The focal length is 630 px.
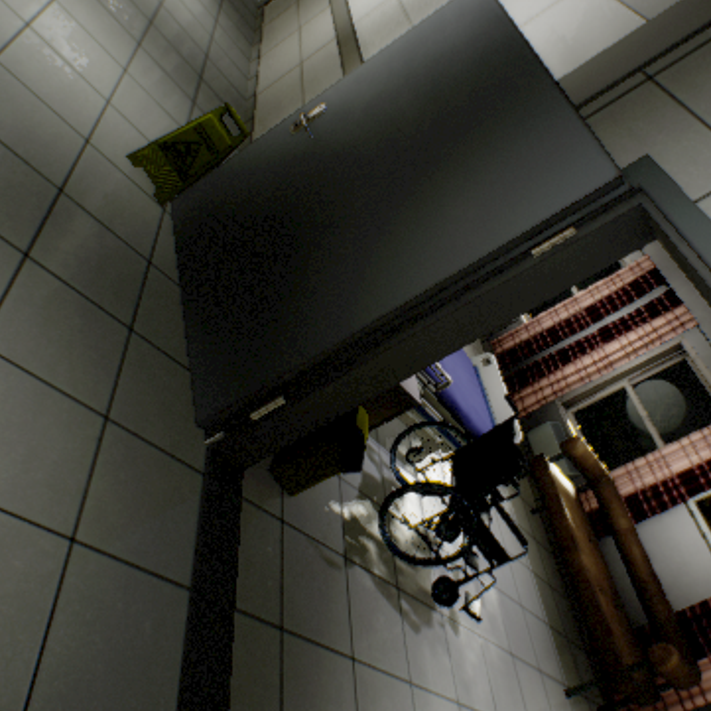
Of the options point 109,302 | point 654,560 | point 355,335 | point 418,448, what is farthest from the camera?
point 654,560

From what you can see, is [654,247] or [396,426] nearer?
[396,426]

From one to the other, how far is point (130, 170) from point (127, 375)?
136 centimetres

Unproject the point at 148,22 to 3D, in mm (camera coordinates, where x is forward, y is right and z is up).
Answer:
(4666, -1498, 2465)

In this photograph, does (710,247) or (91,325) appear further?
(91,325)

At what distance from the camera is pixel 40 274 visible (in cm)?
258

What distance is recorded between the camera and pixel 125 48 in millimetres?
4138

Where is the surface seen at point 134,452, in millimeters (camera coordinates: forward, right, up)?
(2544, -820, -354)

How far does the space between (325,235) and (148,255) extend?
98 cm

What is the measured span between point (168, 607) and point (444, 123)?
2173mm

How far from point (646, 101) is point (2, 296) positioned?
258 cm

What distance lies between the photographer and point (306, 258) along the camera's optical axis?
285 centimetres

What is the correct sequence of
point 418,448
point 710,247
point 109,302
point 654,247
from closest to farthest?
point 710,247, point 109,302, point 418,448, point 654,247

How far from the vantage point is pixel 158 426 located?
107 inches

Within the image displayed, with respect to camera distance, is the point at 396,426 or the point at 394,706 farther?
the point at 396,426

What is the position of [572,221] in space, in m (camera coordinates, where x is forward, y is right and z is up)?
(2.24, 0.81, 0.50)

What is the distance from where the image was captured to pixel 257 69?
6.06 meters

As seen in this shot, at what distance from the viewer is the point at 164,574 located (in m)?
2.38

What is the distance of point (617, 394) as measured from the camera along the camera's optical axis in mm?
7563

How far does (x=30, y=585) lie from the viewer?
6.48ft

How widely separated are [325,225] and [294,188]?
35 cm

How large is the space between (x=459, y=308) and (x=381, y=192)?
69cm

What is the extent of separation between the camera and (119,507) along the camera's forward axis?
2.36 meters
